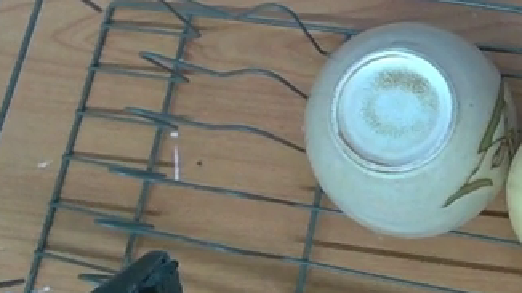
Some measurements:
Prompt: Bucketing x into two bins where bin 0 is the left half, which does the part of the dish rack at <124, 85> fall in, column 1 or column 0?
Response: column 0

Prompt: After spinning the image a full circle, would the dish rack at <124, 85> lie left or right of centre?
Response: left

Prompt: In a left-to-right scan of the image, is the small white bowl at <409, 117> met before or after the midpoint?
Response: after

